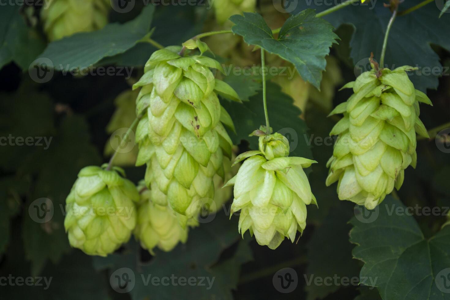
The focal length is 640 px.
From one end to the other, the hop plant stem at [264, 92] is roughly 2.8 cm.
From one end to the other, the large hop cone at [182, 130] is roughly 5.8 cm.
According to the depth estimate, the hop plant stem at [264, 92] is 21.4 cm from the camera.
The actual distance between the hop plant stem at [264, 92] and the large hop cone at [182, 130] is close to 3.0 cm.
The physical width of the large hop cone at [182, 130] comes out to 3.2 cm.
